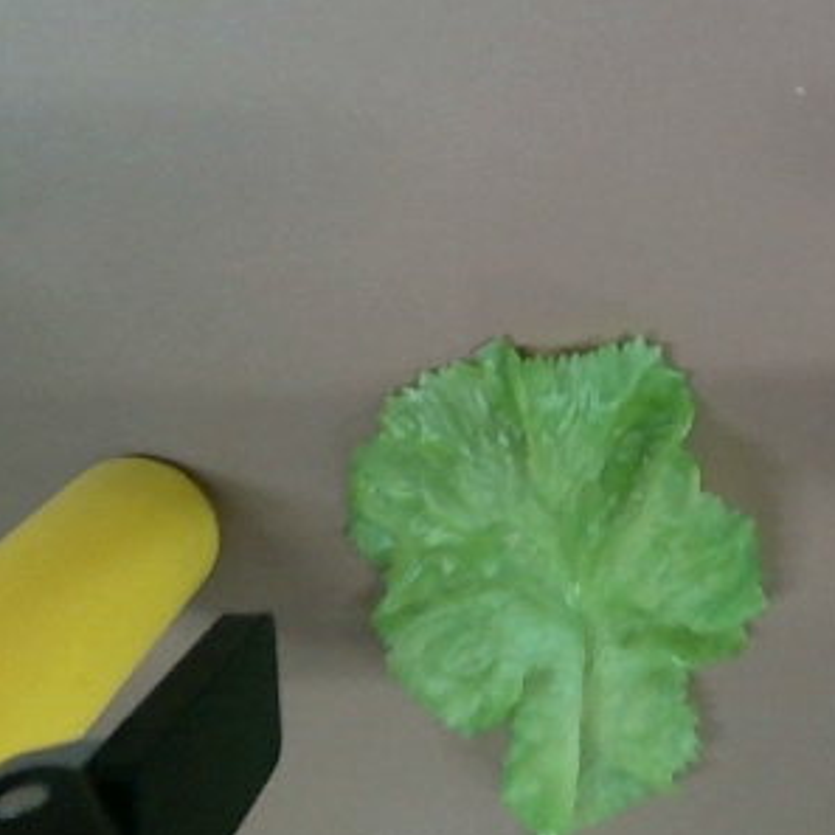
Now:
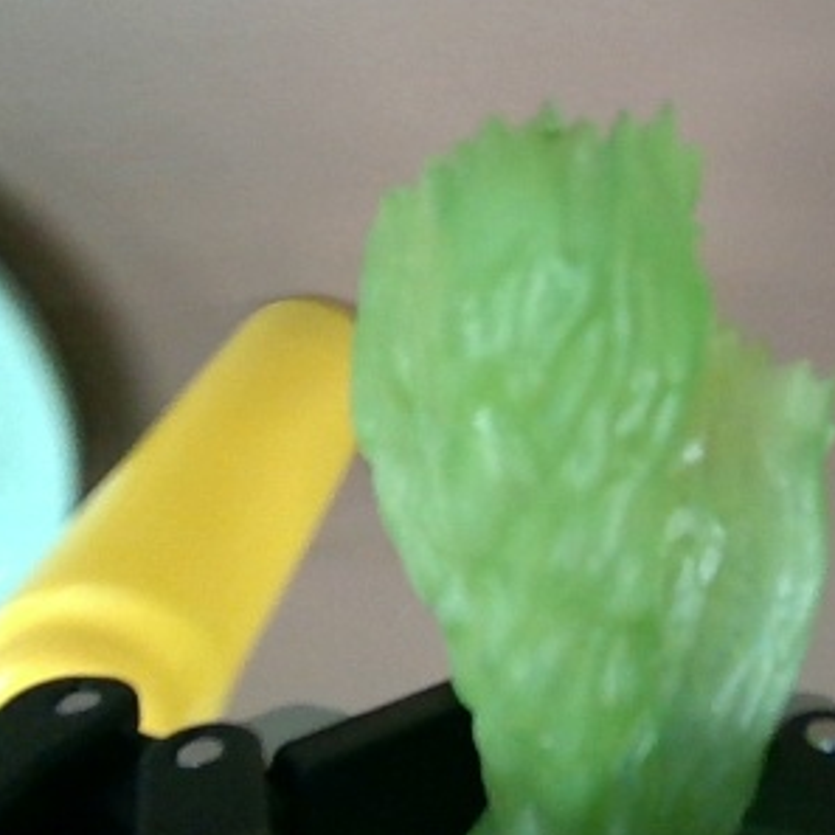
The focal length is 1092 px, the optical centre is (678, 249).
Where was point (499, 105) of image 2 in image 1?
[303, 241]
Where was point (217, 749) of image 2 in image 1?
on the gripper
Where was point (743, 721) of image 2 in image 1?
moved
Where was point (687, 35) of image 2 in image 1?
[483, 160]
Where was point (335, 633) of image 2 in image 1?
hidden
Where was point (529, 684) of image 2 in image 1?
moved
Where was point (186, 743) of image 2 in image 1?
on the gripper
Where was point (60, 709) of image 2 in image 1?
on the gripper
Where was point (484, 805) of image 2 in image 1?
on the gripper
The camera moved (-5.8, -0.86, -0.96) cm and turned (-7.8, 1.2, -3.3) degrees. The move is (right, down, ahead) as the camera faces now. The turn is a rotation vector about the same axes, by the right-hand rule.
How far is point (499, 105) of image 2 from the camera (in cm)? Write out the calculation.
Match in image 1: (303, 241)
Lens distortion: small
Without the rotation = (303, 241) rotated by (7.8, -1.2, 3.3) degrees = (278, 68)
Disparity in x = 278 - 499 = -221 px
Pixels from centre = 278 - 678 = -400 px
Depth = (focal length * move right - pixels from centre * move ahead) / disparity = (1092 * (-5.8) - (-400) * (-0.96)) / (-221) = (-6333.6 - 384) / (-221) = -6717.6 / (-221) = 30.4 cm
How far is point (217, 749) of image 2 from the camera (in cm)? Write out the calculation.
Match in image 1: it moves with the camera, so can't triangulate
Depth by eye ≈ 10.3 cm
